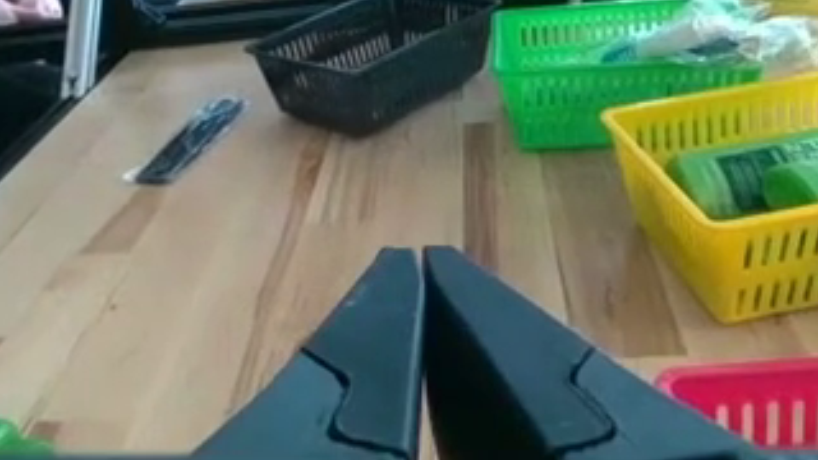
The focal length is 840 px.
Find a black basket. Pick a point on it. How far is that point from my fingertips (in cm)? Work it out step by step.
Where the fingertips would meet: at (433, 278), depth: about 10.9 cm
Black basket: at (366, 85), depth: about 53.9 cm
Ahead = object depth - fingertip depth = 53.9 - 10.9 = 43.0 cm
Right of the fingertips: about -0.1 cm
Down from the fingertips: about -5.1 cm
Distance = sqrt(ahead^2 + right^2 + down^2) = sqrt(43.0^2 + (-0.1)^2 + (-5.1)^2) = 43.3 cm
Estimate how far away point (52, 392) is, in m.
0.367
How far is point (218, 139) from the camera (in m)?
0.592
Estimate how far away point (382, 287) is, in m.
0.090
